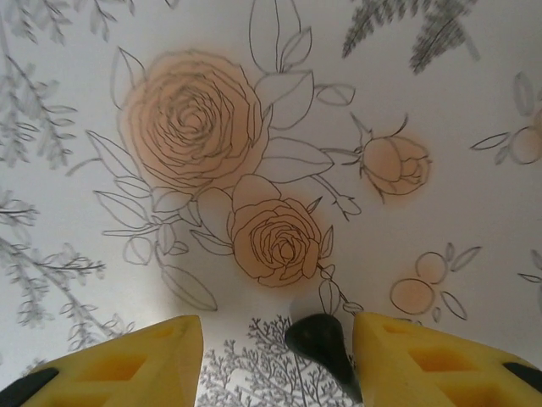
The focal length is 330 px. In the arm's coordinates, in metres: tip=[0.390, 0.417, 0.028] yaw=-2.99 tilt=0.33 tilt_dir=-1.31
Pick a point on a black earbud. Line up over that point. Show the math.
Black earbud: pixel (321, 340)
Where the gripper would land: (278, 317)
Offset right in the picture: about 0.013 m
Offset up in the picture: about -0.002 m
Picture right, in the arm's axes = (cos(yaw), sin(yaw)) = (cos(-2.99), sin(-2.99)) = (-0.989, -0.151)
Picture up, in the arm's axes = (-sin(yaw), cos(yaw)) = (0.151, -0.989)
Move = offset right * picture right + offset up * picture up = 0.013 * (-0.989, -0.151) + (-0.002) * (0.151, -0.989) = (-0.013, 0.000) m
Goal = tip + move = (0.390, 0.417) + (-0.013, 0.000) = (0.377, 0.417) m
Distance to move = sqrt((-0.013)^2 + 0.000^2) = 0.013 m
Lined up before moving (within 0.02 m)? 0.013 < 0.02, so yes
